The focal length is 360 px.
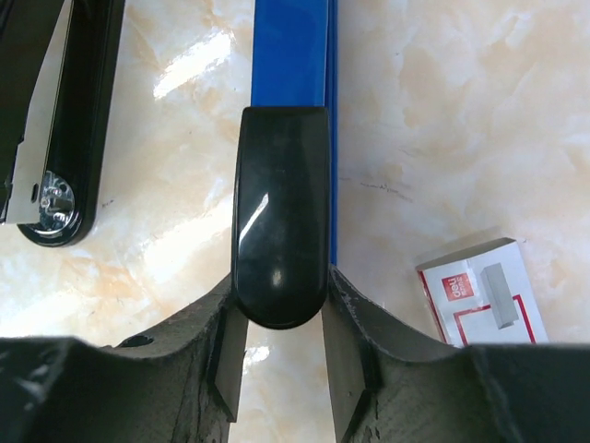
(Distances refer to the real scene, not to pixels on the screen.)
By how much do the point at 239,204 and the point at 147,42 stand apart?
11.1cm

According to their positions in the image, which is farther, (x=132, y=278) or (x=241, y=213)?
(x=132, y=278)

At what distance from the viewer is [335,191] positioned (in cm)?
15.5

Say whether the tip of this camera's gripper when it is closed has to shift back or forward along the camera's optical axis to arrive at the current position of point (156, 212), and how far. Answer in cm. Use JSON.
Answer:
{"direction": "forward", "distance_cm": 1.9}

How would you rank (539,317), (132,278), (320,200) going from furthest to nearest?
(132,278)
(539,317)
(320,200)

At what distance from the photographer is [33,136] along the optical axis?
139 mm

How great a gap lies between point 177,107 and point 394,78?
0.317ft

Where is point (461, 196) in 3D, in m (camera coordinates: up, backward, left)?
(0.012, -0.156, -0.072)

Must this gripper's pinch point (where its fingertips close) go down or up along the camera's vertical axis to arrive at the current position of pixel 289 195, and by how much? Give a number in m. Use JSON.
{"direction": "up", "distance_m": 0.028}

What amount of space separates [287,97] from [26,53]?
94 mm

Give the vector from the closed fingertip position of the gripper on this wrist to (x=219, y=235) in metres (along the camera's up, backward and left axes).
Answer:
(0.015, -0.017, 0.031)

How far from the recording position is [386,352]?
64mm

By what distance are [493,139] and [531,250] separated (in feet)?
0.17

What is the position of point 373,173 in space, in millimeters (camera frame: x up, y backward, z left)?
(23, -158, -34)

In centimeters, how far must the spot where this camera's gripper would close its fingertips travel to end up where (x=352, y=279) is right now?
3.3

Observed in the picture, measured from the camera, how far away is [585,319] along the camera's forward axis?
0.509ft

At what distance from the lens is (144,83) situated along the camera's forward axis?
16.4cm

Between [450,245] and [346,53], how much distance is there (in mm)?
95

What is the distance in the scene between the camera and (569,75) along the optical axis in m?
0.15

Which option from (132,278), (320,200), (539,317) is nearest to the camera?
(320,200)

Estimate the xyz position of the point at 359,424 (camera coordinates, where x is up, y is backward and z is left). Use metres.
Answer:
(-0.042, -0.075, -0.013)

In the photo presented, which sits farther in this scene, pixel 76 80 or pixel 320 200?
pixel 76 80

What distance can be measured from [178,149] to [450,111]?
0.397 ft

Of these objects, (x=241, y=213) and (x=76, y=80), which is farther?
(x=76, y=80)

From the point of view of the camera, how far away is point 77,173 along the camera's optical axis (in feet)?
0.53

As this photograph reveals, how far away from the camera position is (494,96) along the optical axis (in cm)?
15.2

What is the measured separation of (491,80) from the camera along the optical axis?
15.1cm
